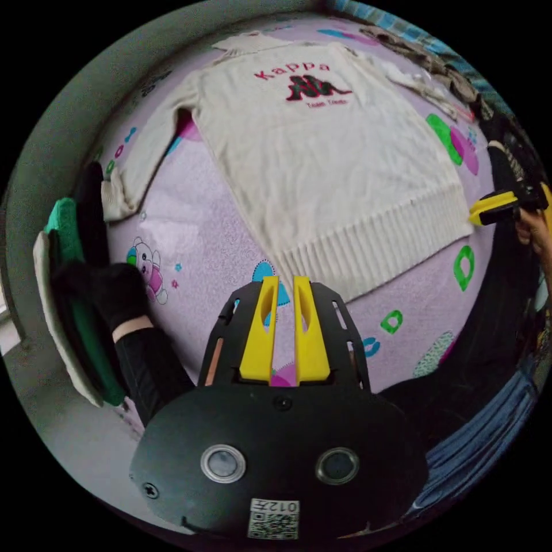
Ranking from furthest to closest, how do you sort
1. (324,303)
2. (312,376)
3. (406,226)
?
(406,226), (324,303), (312,376)

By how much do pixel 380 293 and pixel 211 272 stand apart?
0.672 ft

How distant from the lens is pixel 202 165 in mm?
167

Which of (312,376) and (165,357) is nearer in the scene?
(312,376)

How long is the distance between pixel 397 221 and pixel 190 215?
253mm

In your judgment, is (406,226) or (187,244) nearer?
(406,226)

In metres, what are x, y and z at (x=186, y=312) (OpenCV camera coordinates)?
(-0.132, 0.046, 0.204)

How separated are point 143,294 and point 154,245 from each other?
89mm

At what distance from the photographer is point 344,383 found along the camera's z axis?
5.6 centimetres

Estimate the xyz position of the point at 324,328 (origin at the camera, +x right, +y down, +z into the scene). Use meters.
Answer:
(0.024, 0.025, 0.081)

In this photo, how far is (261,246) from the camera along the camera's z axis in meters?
0.175

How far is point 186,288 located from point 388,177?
29.4 centimetres

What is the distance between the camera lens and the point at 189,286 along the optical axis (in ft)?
0.645

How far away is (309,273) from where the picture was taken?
0.562 ft

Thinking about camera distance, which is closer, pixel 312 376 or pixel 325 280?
pixel 312 376

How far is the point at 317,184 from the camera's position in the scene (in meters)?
0.156

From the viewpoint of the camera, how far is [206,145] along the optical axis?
160mm

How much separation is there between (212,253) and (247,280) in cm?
5.5

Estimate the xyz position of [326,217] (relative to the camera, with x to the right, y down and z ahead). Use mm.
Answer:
(51, -67, 161)

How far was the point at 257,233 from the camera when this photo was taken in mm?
173

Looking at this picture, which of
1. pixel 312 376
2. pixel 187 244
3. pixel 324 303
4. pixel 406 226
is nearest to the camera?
pixel 312 376

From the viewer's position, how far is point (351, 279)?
0.547 feet

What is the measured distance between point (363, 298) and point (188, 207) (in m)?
0.244
